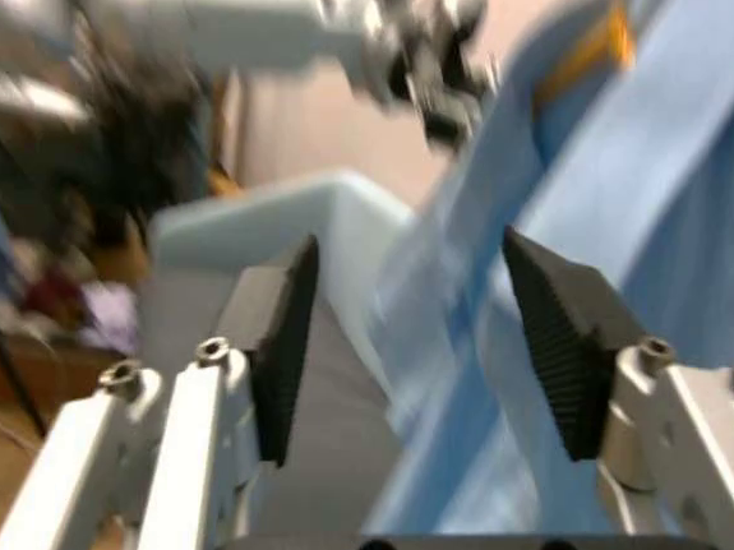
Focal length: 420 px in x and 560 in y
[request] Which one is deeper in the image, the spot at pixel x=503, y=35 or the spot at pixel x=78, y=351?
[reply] That's the spot at pixel x=78, y=351.
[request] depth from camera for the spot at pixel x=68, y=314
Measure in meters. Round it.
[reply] Close to 1.4 metres.
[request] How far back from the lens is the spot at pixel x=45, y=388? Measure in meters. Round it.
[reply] 1.3 metres or so.
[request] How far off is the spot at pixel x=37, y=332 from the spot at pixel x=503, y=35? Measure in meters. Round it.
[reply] roughly 1.5 metres
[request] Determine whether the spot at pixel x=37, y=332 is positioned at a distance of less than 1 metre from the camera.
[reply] No
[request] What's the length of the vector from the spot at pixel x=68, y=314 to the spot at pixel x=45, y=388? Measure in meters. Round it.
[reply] That's roughly 0.2 metres.
